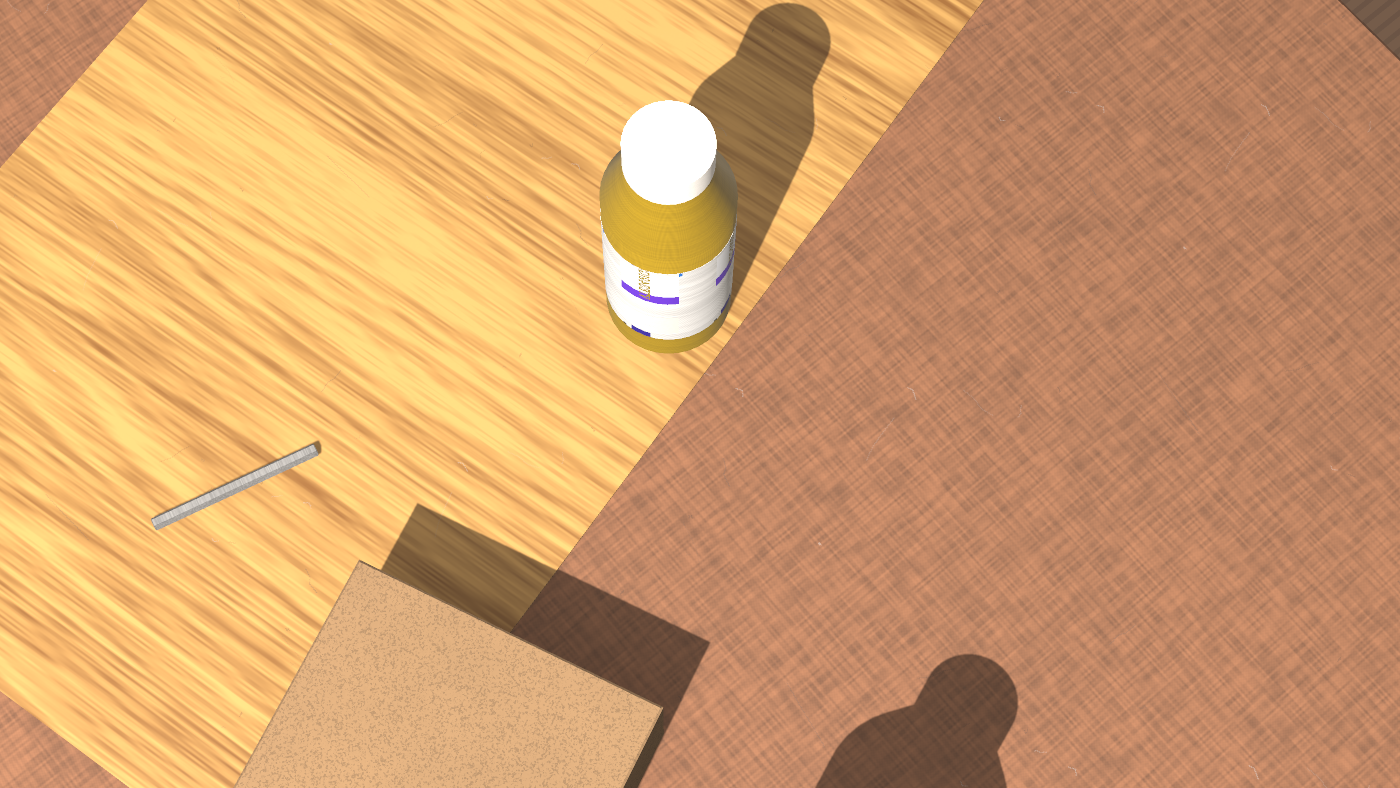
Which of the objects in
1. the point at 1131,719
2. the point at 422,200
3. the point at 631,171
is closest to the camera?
the point at 631,171

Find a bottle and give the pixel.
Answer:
(668,229)

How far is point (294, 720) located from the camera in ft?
2.50

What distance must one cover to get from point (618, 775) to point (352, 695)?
0.09 meters

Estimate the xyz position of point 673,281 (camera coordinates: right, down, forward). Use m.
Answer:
(-0.009, -0.037, 0.787)

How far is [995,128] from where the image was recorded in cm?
88.6

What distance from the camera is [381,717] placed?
2.499 ft

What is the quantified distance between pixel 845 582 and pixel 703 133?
0.18 m

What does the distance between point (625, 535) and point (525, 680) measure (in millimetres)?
86

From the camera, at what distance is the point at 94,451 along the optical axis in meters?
0.84

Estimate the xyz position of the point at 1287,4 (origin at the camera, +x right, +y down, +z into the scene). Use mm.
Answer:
(225, -149, 905)

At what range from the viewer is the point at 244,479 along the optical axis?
83.3 centimetres

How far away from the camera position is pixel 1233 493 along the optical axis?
0.84 meters

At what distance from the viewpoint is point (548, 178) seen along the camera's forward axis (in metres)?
0.88

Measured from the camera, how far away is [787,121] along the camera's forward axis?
885 mm

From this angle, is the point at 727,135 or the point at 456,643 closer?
the point at 456,643

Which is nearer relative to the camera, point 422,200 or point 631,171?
point 631,171
